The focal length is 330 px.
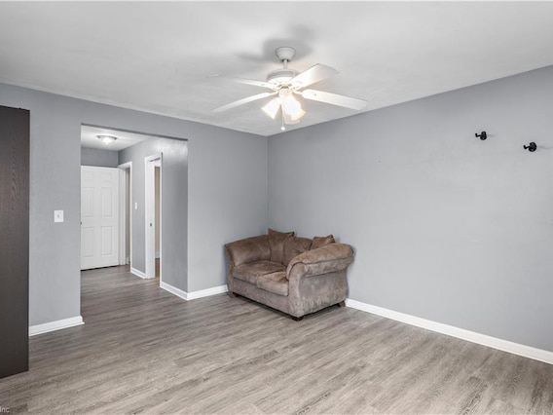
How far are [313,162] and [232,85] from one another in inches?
73.7

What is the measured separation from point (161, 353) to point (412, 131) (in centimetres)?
336

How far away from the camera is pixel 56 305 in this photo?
3.52 meters

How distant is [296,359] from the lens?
9.14ft

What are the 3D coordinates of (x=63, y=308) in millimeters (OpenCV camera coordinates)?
(-2253, 1069, 3563)

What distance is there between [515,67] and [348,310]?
9.90 ft

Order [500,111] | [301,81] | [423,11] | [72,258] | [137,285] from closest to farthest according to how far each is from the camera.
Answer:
[423,11]
[301,81]
[500,111]
[72,258]
[137,285]

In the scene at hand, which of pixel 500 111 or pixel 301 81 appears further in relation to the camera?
pixel 500 111

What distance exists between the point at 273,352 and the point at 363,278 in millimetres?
1625

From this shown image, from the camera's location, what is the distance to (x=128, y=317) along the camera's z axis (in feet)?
12.8

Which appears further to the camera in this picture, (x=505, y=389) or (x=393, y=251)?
(x=393, y=251)

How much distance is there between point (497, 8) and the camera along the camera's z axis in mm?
1861

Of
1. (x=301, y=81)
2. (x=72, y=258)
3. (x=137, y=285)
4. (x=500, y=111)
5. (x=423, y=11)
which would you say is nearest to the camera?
(x=423, y=11)

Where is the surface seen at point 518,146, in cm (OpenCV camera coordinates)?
(213, -53, 280)

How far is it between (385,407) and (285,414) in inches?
25.8

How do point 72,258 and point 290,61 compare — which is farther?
point 72,258

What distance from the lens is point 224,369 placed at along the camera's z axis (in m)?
2.64

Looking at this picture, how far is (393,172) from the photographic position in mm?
3729

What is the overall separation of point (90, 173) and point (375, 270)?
5.74m

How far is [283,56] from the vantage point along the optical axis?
2.40 metres

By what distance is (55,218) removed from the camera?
11.6 ft

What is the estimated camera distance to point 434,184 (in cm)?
337

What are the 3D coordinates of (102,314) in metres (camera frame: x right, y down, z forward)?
(-2.07, 1.27, 3.99)
